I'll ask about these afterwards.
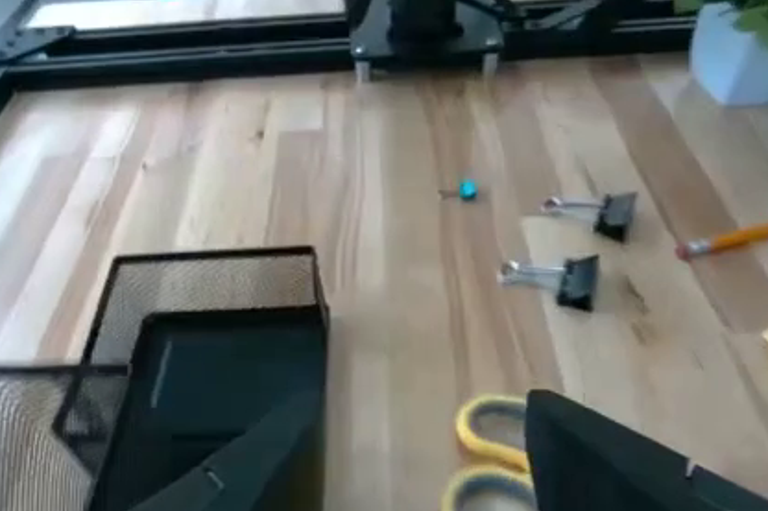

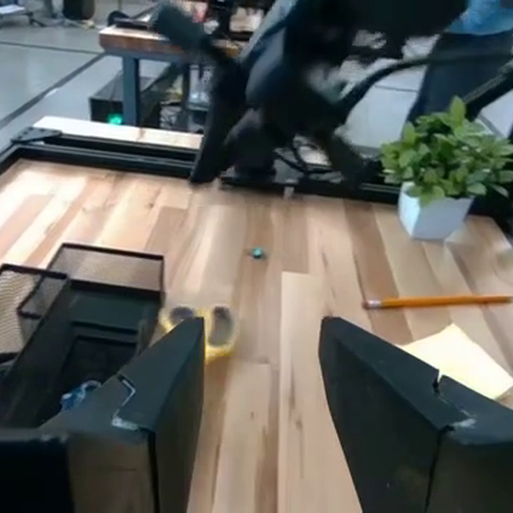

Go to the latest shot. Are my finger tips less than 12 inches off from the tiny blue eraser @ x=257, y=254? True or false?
false
